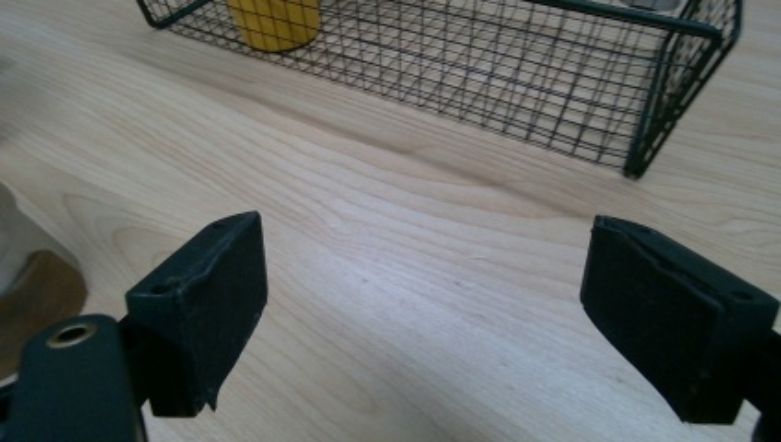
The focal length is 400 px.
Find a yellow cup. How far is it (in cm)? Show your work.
Pixel: (277, 23)
Edge pixels: (238, 25), (319, 25)
Apparent span = 319 - 238 = 81 px
Actual span ≈ 5.7 cm
Distance from the camera = focal length · actual span / apparent span = 400 · 5.7 / 81 = 28.1 cm
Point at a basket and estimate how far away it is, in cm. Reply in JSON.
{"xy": [630, 74], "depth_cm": 25.8}
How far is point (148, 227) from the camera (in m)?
0.200
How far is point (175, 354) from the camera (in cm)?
6.4
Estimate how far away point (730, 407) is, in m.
0.065
